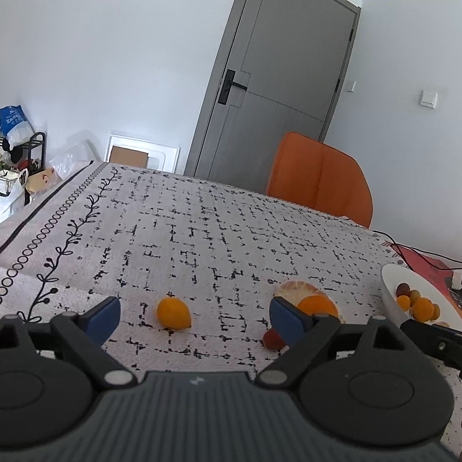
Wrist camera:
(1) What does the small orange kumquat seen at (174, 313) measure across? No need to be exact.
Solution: around 3 centimetres
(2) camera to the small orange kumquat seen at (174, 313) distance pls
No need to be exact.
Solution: around 19 centimetres
